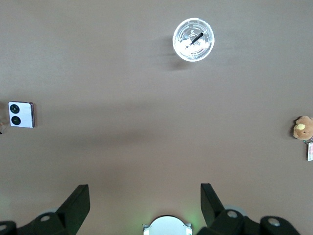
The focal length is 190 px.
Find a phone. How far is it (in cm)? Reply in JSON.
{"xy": [21, 114], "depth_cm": 62.3}
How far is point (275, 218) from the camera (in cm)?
9.7
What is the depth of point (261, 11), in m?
0.547
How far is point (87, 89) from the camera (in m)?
0.614
